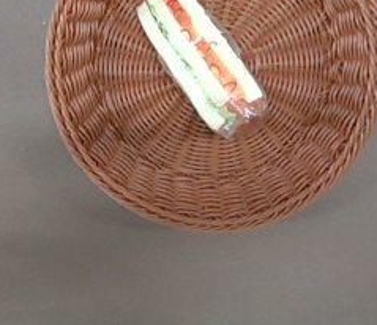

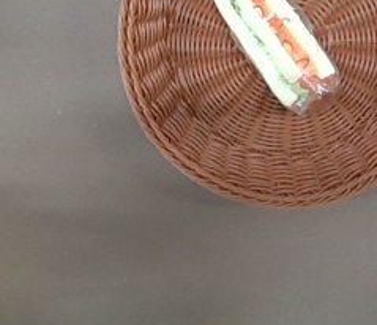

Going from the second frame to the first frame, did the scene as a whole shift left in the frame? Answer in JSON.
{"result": "yes"}

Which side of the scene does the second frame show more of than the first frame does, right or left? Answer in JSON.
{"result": "left"}

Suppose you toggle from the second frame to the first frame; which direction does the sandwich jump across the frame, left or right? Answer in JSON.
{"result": "left"}

